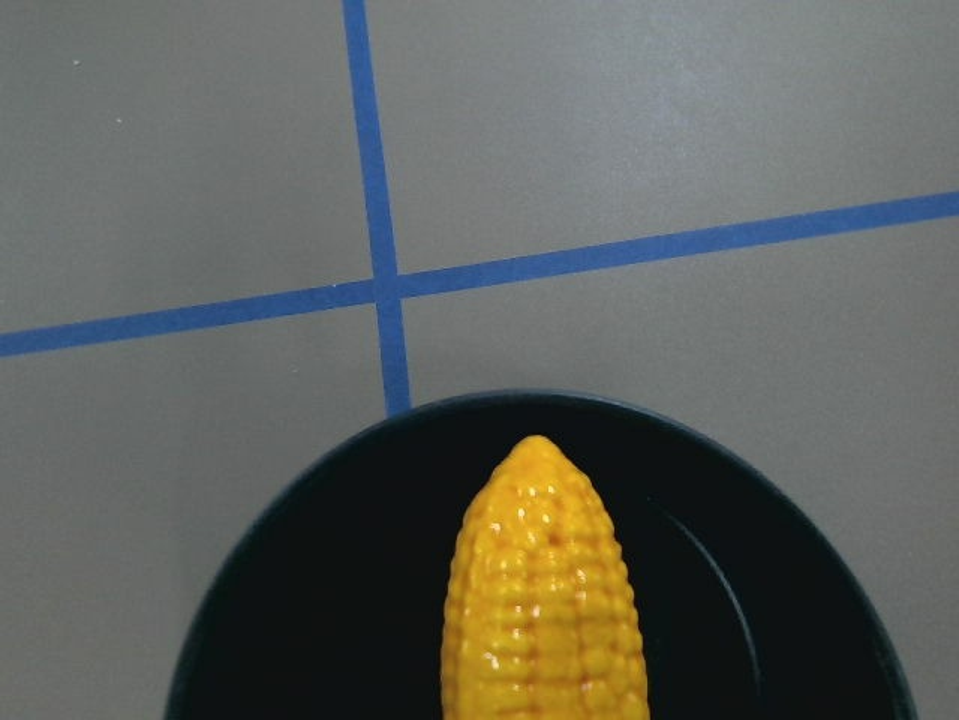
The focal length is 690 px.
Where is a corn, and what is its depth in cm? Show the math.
Pixel: (541, 618)
Edge pixels: (450, 577), (627, 577)
Apparent span = 627 - 450 = 177 px
Actual span: about 4.5 cm
Distance = focal length * actual span / apparent span = 690 * 4.5 / 177 = 17.5 cm
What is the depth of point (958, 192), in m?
0.268
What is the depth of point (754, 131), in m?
0.280
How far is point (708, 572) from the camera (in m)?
0.229
